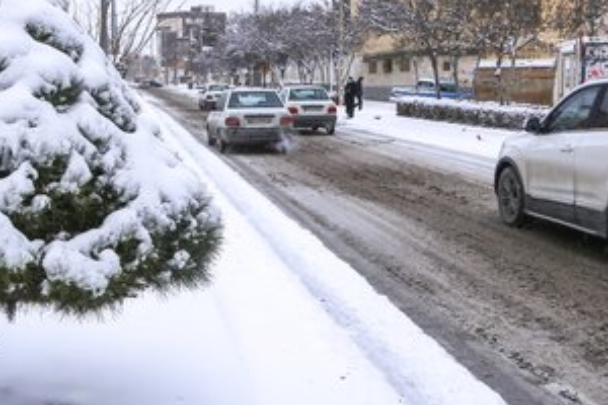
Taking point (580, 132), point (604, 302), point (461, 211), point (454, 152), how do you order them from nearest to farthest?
point (604, 302), point (580, 132), point (461, 211), point (454, 152)

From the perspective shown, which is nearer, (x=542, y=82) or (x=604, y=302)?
(x=604, y=302)

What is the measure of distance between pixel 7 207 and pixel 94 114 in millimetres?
535

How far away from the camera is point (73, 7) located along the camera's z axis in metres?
13.0

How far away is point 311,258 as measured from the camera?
773cm

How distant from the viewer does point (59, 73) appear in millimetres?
3092

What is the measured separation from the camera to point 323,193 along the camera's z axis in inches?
491

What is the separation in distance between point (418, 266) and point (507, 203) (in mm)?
2426

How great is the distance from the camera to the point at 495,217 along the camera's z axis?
10.1 metres

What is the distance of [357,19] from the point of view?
185 ft

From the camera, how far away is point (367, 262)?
7702mm

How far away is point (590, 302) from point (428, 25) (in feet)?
87.6

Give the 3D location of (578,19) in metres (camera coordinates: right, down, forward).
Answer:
(9.07, -6.10, 27.43)

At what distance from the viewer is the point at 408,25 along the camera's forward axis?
3495cm

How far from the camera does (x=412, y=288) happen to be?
673 cm

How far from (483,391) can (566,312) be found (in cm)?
183

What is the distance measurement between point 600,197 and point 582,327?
211 cm

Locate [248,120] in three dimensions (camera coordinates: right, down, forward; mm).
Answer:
(-1336, -1962, 19361)

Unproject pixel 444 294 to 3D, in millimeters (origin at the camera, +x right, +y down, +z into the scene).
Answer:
(1108, 725, 6556)

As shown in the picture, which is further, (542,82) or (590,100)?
(542,82)

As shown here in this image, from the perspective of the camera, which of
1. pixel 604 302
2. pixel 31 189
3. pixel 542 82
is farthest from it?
pixel 542 82

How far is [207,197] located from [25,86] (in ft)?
2.89

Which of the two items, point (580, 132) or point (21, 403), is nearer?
point (21, 403)
